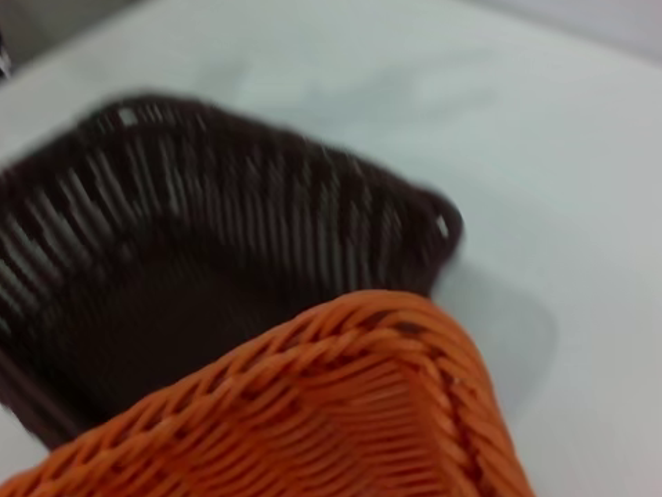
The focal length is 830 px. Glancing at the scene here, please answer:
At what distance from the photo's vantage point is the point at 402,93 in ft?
2.203

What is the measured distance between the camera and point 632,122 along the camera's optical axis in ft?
1.909

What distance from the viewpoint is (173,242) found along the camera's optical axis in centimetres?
57.4

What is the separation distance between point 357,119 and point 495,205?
154 millimetres

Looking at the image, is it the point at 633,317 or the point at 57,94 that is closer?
the point at 633,317

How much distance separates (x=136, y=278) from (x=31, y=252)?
0.070m

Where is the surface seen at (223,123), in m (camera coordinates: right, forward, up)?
(-0.067, 0.519, 0.078)

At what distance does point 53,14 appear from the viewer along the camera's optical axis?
145.6cm

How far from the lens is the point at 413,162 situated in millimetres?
608

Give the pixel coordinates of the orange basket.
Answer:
(313,446)

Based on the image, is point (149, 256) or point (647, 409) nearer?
point (647, 409)

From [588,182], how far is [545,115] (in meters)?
0.079

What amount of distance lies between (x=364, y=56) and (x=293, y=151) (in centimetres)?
26.5

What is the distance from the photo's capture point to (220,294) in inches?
21.13

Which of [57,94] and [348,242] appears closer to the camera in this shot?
[348,242]

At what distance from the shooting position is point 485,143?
60.5 centimetres

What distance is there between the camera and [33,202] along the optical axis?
53.1 centimetres

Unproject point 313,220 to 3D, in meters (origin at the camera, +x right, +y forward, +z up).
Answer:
(-0.011, 0.496, 0.016)

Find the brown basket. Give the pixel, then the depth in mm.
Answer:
[162,291], 552 mm
